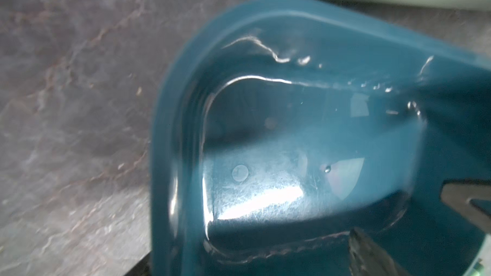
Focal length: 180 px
Give me the fingertip distance to the dark teal plastic tray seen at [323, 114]. I need it in meters. Round it. Just the number. Answer: 0.10
